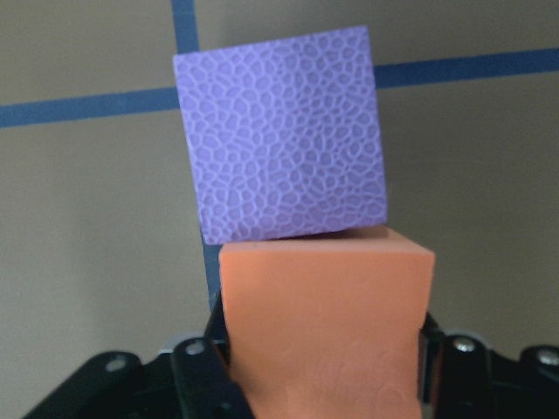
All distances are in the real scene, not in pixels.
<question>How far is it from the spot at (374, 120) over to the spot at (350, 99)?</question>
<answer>0.9 centimeters.</answer>
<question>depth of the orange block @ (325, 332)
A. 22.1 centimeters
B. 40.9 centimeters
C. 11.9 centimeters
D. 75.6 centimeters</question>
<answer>C</answer>
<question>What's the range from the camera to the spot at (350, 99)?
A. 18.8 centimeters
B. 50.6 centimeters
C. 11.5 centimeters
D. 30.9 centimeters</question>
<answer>C</answer>
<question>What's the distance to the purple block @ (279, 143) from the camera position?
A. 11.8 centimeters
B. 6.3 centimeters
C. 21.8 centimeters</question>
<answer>A</answer>
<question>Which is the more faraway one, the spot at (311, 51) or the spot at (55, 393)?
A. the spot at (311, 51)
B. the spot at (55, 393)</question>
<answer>A</answer>
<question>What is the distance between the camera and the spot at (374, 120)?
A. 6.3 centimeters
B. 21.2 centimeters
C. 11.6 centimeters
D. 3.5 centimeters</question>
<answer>C</answer>
